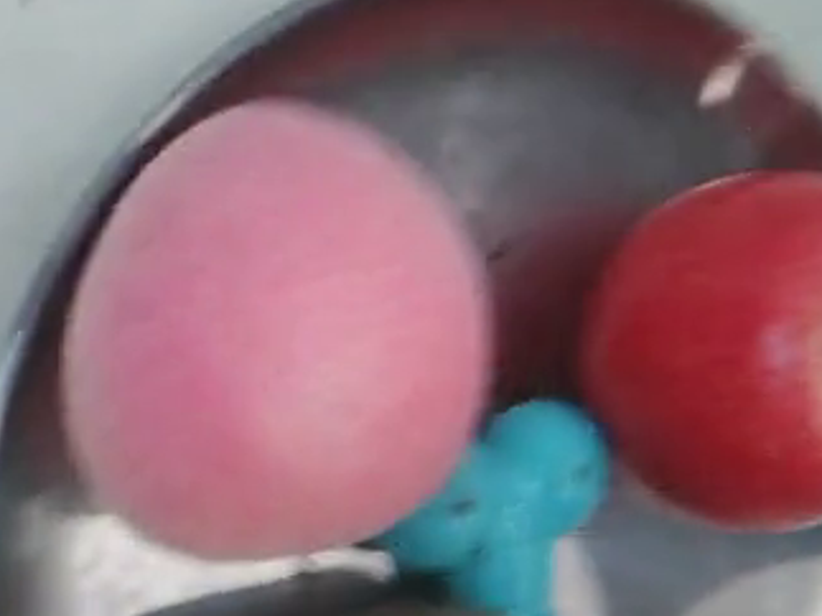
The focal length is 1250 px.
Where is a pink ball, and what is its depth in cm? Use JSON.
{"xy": [278, 350], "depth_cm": 20.3}
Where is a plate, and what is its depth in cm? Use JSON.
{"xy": [563, 85], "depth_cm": 29.9}
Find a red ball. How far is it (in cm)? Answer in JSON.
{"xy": [772, 332], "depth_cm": 26.0}
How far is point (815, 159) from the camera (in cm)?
33.0
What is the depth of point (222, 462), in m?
0.208
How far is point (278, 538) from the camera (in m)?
0.216
